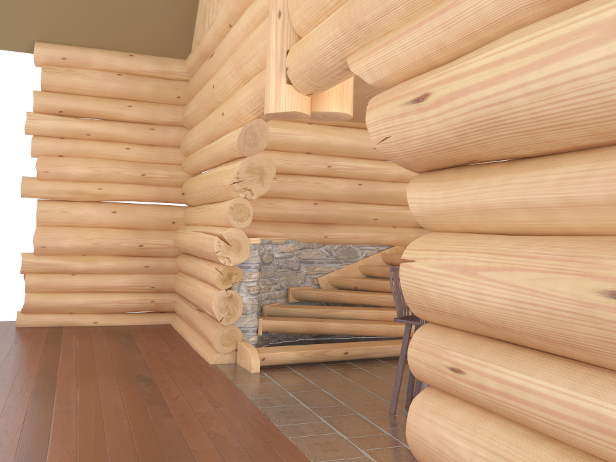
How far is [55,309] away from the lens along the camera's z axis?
936cm

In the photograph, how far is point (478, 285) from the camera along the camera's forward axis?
2.46 meters

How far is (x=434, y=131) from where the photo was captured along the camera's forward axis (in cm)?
279

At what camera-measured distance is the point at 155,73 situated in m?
9.80

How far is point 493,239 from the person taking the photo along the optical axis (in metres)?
2.52

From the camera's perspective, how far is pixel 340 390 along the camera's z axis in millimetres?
6160

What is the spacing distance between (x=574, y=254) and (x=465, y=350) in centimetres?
75

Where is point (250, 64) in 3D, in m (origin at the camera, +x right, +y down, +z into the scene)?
(-0.60, -1.71, 6.19)

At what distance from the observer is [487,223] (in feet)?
8.71

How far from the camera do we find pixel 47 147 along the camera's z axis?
30.4 feet

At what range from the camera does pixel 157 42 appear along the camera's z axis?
383 inches

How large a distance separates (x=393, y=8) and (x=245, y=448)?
10.4 ft

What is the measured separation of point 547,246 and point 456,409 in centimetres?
91

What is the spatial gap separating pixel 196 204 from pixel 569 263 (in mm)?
7924

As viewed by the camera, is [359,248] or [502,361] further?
[359,248]

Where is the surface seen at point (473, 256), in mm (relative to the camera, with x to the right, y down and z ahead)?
(690, 107, 2535)

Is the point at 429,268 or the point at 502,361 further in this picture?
the point at 429,268

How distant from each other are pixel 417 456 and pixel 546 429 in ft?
2.95

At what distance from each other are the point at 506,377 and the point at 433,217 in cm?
94

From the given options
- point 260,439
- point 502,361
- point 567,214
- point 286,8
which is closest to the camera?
point 567,214

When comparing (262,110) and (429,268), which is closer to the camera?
(429,268)

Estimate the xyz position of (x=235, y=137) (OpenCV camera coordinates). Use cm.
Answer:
(-79, -102, 654)

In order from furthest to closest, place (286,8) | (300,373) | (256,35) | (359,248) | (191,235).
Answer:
(359,248) → (191,235) → (300,373) → (256,35) → (286,8)
